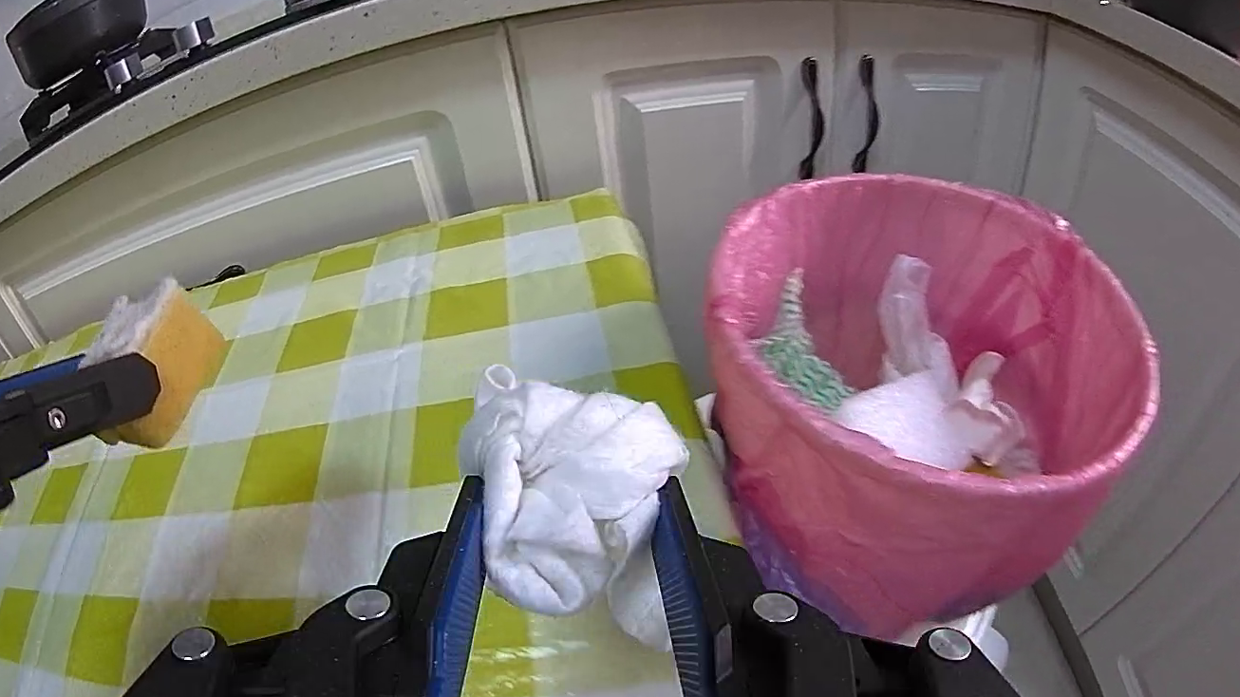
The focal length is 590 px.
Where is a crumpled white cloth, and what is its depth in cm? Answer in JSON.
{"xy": [566, 477], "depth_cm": 11.0}
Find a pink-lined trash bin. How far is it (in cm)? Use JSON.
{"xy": [927, 515], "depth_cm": 16.7}
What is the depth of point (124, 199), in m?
0.446
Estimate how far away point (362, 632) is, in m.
0.068
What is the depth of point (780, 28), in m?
0.437
